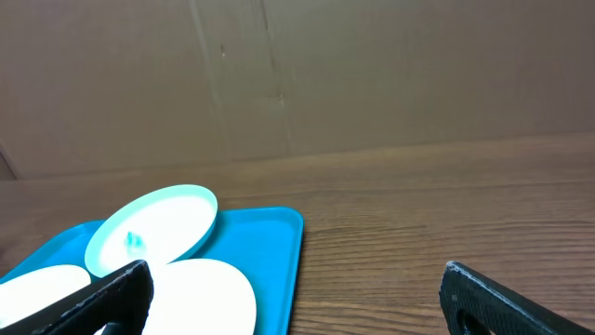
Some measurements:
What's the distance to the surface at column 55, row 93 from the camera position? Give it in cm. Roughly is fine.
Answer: 70 centimeters
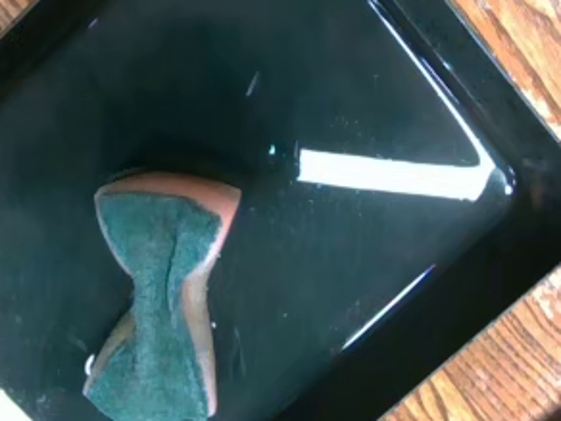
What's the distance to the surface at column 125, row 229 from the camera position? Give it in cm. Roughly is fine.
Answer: 22 centimeters
